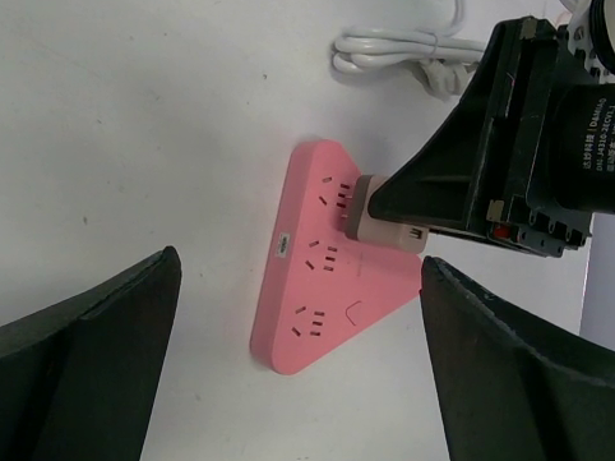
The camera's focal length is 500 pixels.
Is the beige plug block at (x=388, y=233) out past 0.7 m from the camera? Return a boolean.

False

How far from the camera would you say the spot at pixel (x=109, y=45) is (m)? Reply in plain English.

The spot at pixel (x=109, y=45) sits 0.255 m from the camera.

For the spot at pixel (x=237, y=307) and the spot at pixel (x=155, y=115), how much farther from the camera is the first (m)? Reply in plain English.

The distance from the camera to the spot at pixel (x=237, y=307) exceeds that to the spot at pixel (x=155, y=115) by 0.046 m.

